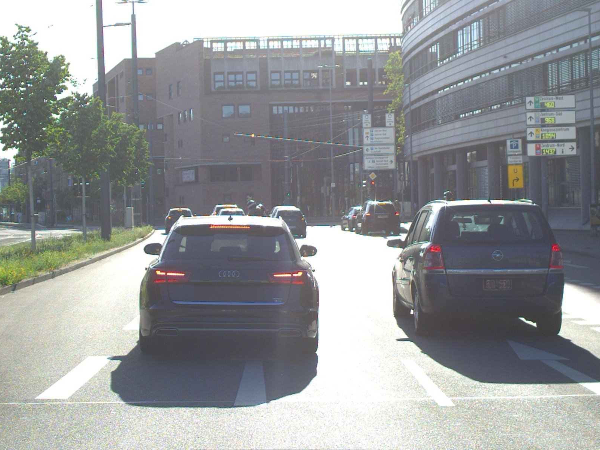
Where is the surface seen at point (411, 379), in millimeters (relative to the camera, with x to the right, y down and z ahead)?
(1008, 1393, 11687)

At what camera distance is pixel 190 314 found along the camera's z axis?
12067 millimetres

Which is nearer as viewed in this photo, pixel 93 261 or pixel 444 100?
pixel 93 261

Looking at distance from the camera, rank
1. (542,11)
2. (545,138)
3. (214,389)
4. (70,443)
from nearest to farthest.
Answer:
1. (70,443)
2. (214,389)
3. (545,138)
4. (542,11)

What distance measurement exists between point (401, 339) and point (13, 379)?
17.6ft

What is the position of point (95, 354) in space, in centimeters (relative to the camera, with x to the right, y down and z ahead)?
(-214, 135, 1345)

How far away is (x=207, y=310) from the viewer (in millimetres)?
12004

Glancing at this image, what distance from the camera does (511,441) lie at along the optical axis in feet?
28.0

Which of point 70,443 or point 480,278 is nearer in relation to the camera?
point 70,443

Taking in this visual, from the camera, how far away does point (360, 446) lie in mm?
8445

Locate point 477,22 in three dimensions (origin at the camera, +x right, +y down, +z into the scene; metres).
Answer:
(9.08, -10.30, 65.85)

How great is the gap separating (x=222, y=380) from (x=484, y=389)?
2.32 metres

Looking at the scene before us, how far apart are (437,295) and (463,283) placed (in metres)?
0.34

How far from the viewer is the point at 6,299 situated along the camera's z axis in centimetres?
2115

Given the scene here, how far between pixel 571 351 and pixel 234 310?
4.02 m

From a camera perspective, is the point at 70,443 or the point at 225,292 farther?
the point at 225,292

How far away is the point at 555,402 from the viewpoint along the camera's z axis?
10290mm

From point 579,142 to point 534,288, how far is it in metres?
33.5

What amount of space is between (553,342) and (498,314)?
0.96 m

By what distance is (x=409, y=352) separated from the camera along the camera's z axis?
13.9 m

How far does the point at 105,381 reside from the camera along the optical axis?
11.4 meters

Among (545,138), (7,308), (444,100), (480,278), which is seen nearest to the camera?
(480,278)

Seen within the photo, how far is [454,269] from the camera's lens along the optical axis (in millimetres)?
14509
